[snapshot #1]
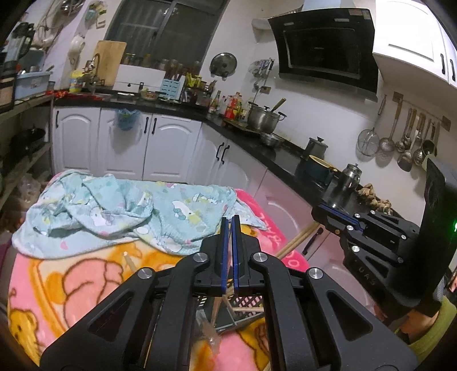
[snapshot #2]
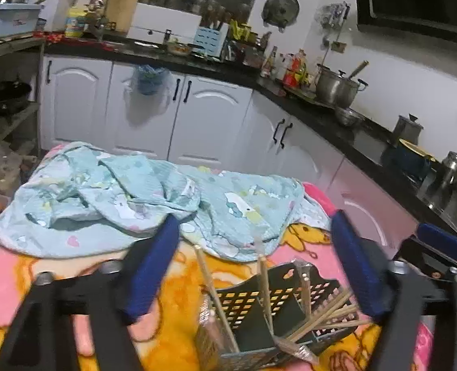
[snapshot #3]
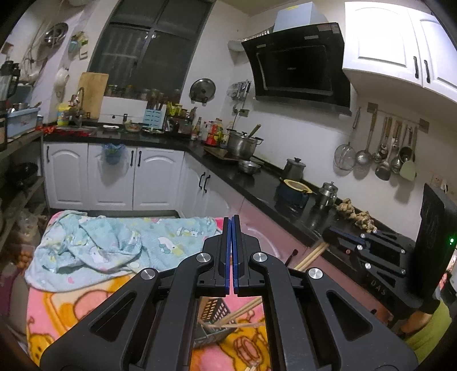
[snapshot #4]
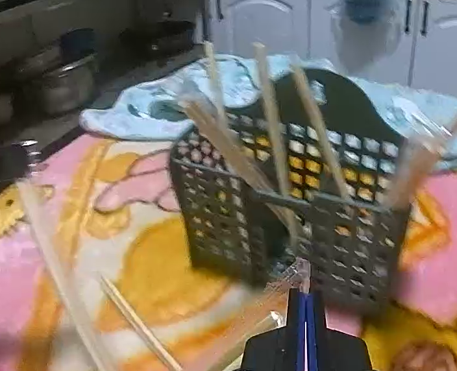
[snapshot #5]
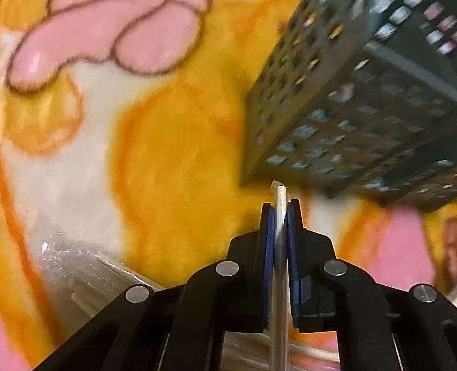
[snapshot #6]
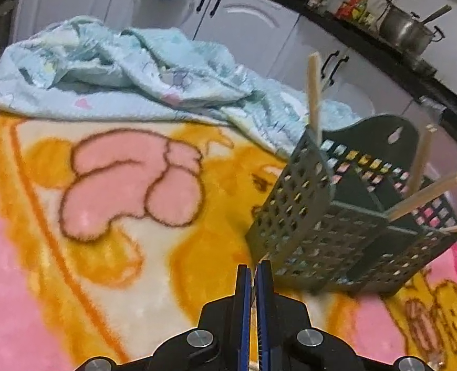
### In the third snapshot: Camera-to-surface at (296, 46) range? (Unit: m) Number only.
0.83

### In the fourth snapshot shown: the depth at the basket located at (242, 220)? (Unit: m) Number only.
0.29

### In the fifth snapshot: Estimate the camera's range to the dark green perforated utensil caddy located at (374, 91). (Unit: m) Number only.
0.08

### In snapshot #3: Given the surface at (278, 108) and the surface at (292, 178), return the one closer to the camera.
surface at (292, 178)

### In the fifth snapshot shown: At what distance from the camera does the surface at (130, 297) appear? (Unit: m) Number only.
0.07

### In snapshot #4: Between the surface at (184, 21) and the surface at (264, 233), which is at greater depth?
surface at (184, 21)

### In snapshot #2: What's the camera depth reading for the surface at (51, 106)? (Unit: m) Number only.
1.10

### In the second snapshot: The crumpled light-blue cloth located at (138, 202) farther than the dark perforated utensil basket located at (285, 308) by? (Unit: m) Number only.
0.16

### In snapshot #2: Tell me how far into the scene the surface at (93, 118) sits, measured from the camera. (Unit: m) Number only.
1.23

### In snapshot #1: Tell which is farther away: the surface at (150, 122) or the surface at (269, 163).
surface at (150, 122)

